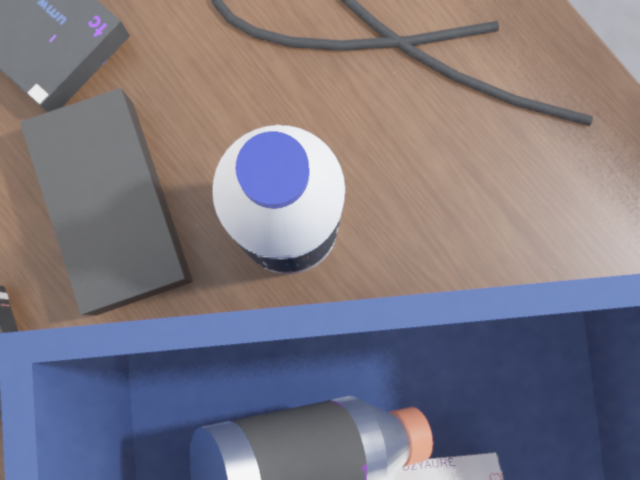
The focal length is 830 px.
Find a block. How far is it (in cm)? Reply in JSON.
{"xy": [105, 203], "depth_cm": 47.6}
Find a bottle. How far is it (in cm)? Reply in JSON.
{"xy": [281, 197], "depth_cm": 33.2}
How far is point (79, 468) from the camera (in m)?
0.379
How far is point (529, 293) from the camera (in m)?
0.333
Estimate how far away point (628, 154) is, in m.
0.513
